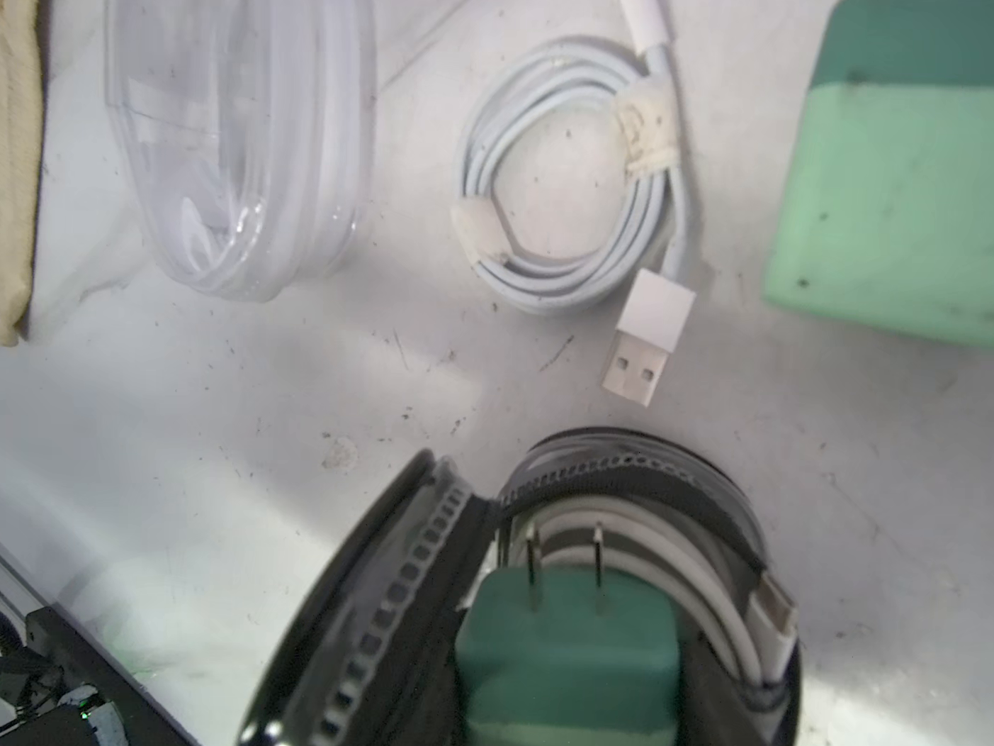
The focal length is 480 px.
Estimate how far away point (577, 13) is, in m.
0.115
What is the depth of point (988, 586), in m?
0.094
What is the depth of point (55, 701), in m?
0.279
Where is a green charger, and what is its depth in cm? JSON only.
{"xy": [565, 647], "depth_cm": 8.2}
